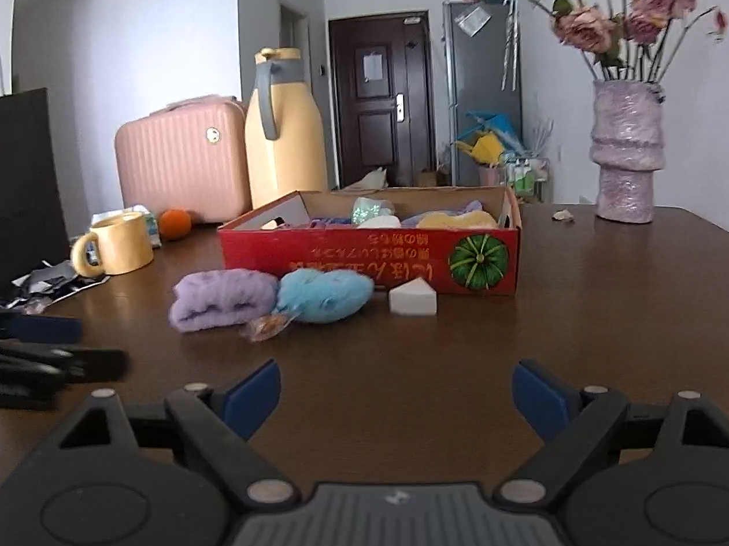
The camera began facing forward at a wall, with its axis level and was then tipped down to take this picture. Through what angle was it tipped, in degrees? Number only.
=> 21
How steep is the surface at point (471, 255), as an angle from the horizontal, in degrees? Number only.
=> 88
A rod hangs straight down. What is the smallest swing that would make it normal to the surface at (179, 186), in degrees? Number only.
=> 90
